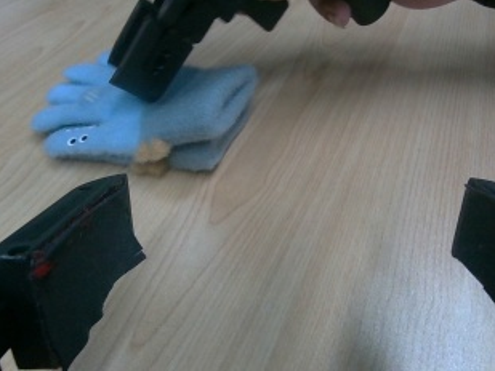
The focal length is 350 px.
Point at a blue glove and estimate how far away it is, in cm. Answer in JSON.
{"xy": [177, 131], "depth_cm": 17.0}
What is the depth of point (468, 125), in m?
0.200
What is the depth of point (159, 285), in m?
0.144
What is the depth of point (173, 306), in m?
0.138
